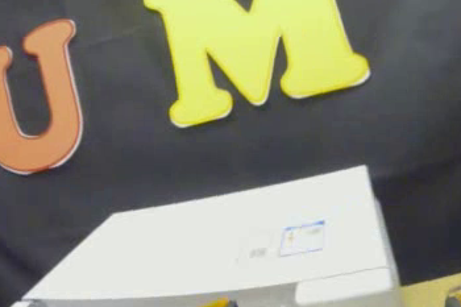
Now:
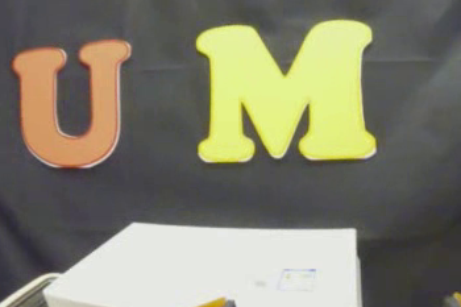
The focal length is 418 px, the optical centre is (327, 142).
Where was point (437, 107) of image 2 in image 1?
[428, 12]
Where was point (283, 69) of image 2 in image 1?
[245, 5]
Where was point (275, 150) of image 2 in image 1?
[256, 96]
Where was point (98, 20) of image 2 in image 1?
[37, 7]
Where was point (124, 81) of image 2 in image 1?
[75, 60]
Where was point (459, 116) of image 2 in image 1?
[454, 18]
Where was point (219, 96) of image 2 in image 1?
[180, 51]
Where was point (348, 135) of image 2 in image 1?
[334, 61]
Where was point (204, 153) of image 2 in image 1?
[178, 118]
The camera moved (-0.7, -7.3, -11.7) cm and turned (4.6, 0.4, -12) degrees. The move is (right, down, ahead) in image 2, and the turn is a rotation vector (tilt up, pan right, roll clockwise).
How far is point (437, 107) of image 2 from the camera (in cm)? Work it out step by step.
In image 1: (428, 12)
Lens distortion: too large to triangulate
Depth ~ 81.2 cm
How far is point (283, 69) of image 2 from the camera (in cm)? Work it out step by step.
In image 1: (245, 5)
Lens distortion: too large to triangulate
Depth ~ 82.4 cm
